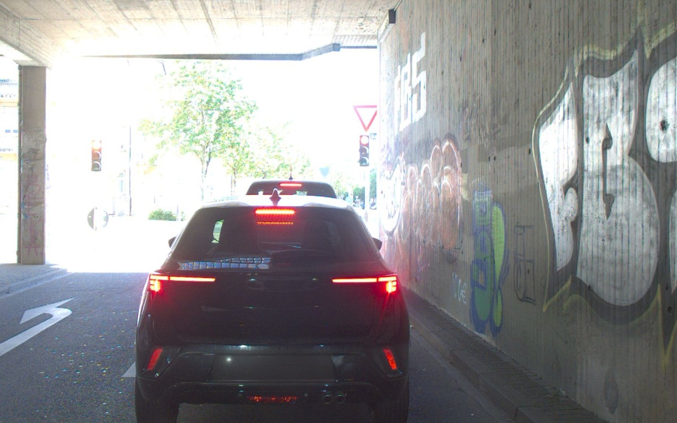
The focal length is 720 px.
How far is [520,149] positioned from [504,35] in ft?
3.79

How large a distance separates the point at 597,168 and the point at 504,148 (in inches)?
81.2

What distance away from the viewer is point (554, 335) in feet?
19.5

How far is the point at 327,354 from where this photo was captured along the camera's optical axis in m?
4.29

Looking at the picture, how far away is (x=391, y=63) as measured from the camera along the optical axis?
47.0 feet

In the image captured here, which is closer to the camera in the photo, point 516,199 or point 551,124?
point 551,124

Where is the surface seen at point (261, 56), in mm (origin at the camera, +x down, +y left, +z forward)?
(-3583, 1865, 17477)

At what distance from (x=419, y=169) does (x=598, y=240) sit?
6.39 meters

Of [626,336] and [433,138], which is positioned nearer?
[626,336]

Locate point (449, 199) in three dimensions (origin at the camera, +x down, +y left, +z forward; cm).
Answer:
(-15, -143, 945)

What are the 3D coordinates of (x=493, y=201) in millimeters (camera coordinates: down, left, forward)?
(-99, -1610, 7641)

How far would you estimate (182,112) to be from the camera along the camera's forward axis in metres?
53.8

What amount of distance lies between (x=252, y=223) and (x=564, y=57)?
9.12ft

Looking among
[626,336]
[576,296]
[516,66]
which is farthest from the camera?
[516,66]

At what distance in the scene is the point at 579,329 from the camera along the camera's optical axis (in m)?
5.47

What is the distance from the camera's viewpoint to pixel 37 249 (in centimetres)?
1505

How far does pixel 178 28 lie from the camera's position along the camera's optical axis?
14.5 meters

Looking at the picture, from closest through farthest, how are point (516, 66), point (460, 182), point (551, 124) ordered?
point (551, 124) → point (516, 66) → point (460, 182)

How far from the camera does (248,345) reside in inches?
166

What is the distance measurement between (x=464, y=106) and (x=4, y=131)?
145 feet

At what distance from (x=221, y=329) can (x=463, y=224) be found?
506 centimetres

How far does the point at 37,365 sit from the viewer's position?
6.56 metres

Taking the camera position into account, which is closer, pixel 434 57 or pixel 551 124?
pixel 551 124
